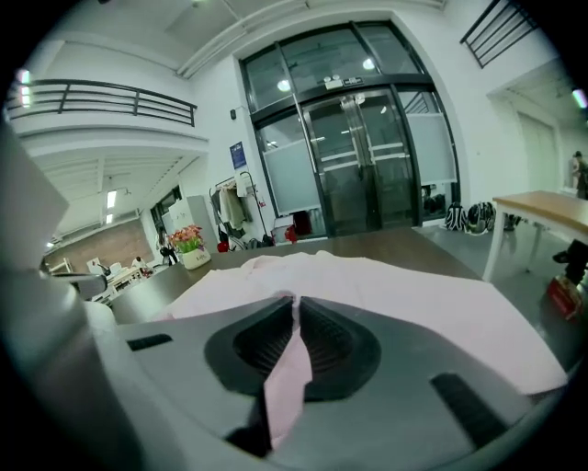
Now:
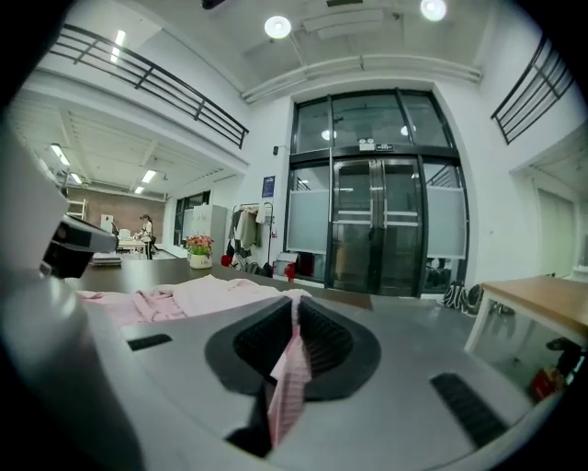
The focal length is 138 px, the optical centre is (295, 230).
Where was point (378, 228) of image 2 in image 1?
[366, 166]
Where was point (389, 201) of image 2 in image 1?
[371, 136]
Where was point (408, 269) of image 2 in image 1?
[404, 201]
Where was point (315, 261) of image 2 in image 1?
[310, 218]
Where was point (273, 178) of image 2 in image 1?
[240, 144]
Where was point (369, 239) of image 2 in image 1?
[361, 180]
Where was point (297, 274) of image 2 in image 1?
[297, 236]
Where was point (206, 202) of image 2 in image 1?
[179, 198]
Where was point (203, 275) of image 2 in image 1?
[205, 273]
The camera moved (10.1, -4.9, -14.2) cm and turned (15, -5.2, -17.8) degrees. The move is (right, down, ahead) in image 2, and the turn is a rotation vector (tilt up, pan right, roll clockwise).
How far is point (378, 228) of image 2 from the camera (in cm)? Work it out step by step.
Same point in image 1: (366, 166)
Lens distortion: too large to triangulate
Depth ≈ 213.6 cm
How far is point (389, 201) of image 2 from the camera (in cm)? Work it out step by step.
Same point in image 1: (371, 136)
Lens distortion: too large to triangulate
Depth ≈ 207.4 cm
